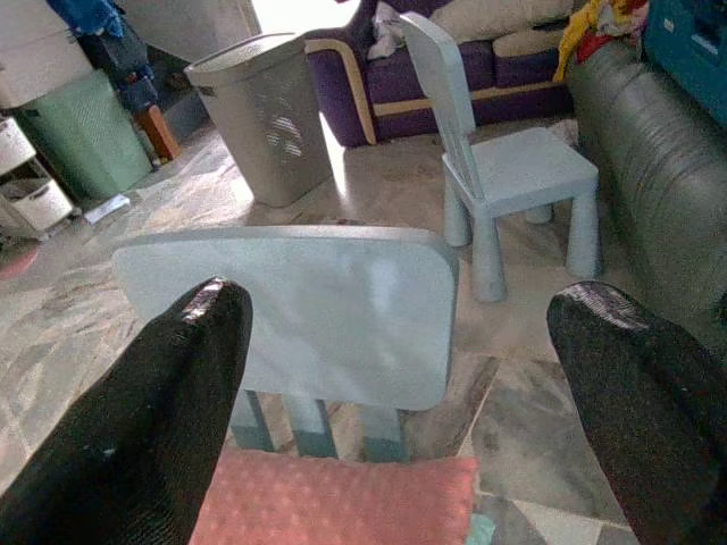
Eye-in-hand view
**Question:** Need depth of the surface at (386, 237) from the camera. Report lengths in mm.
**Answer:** ~370 millimeters

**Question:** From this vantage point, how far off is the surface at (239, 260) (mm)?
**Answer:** ~426 millimeters

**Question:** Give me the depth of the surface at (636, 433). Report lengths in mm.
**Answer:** ~73 millimeters

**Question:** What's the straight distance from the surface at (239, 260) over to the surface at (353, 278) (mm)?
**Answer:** ~112 millimeters

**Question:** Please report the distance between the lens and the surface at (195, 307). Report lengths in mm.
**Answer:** ~84 millimeters

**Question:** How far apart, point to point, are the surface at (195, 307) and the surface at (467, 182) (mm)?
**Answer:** ~1008 millimeters

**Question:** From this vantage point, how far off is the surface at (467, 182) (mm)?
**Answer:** ~1038 millimeters

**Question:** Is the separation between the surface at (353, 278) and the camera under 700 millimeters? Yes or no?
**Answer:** yes

